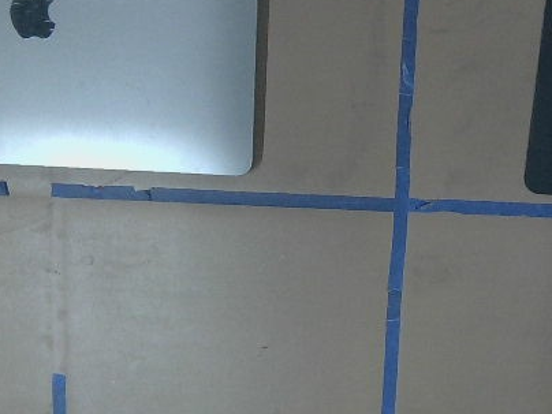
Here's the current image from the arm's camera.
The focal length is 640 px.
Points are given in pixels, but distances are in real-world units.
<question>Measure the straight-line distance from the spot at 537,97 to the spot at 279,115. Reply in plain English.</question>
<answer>Taking depth into account, the spot at 537,97 and the spot at 279,115 are 0.179 meters apart.</answer>
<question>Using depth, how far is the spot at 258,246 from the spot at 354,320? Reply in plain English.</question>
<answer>The direct distance between the spot at 258,246 and the spot at 354,320 works out to 0.088 meters.</answer>
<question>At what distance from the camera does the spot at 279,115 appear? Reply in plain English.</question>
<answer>The distance from the camera to the spot at 279,115 is 0.449 meters.</answer>
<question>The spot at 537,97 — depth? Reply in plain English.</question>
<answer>Relative to the camera, the spot at 537,97 sits at a depth of 0.430 meters.</answer>
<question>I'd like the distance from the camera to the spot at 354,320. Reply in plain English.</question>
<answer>Seen from the camera, the spot at 354,320 lies at a depth of 0.458 meters.</answer>
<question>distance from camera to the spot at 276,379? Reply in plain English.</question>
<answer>The spot at 276,379 appears at a camera distance of 0.468 meters.</answer>
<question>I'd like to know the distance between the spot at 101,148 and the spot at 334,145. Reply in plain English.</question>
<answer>The estimated distance from the spot at 334,145 to the spot at 101,148 is 0.162 meters.</answer>
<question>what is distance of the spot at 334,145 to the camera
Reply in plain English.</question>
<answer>From the viewpoint of this photo, the spot at 334,145 is 0.447 meters away.</answer>
